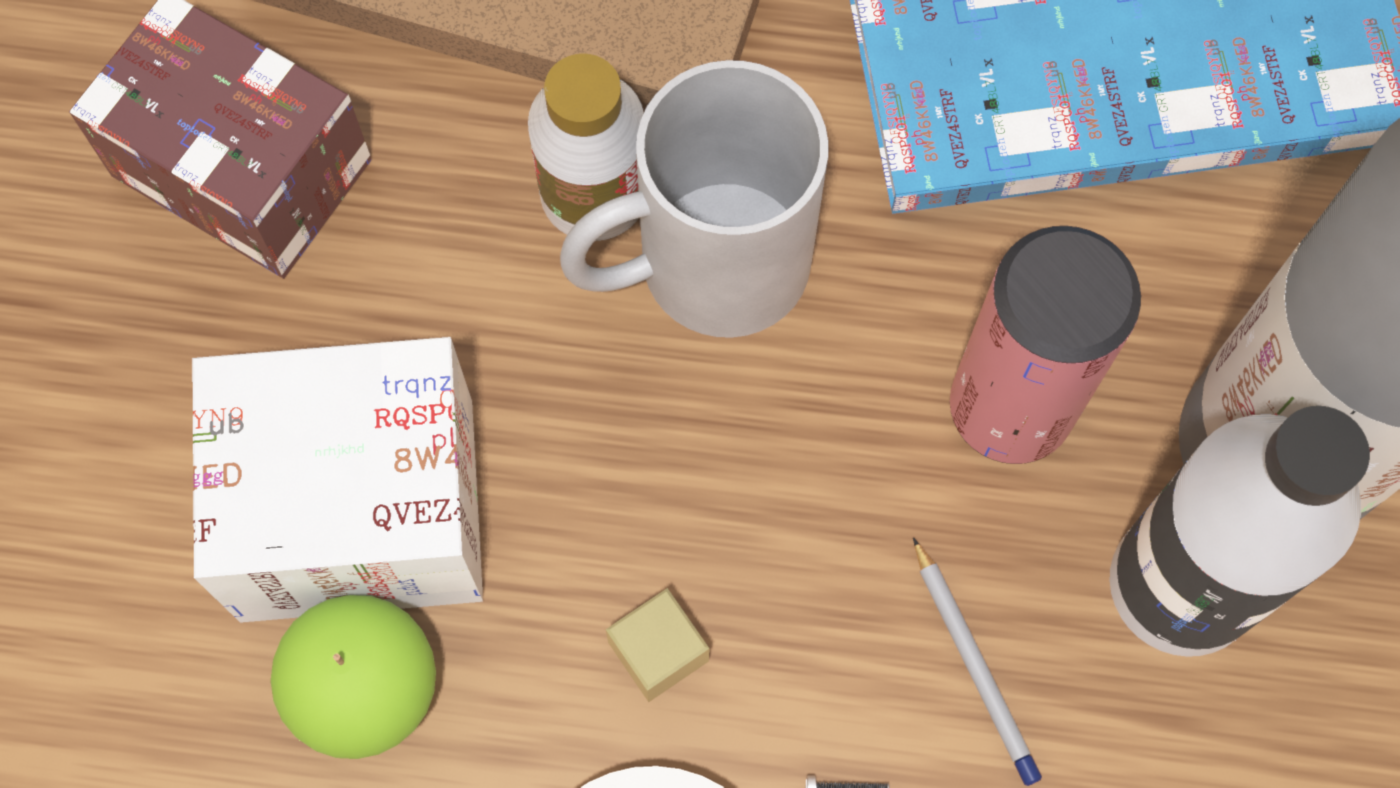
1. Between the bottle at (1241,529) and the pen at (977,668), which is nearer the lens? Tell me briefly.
The bottle sits closer.
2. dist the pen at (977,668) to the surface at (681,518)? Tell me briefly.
My estimate is 13.5 cm.
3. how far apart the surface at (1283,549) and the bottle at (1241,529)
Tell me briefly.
1.5 cm
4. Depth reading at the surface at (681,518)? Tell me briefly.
Roughly 81.1 cm.
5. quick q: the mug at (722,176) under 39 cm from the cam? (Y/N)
N
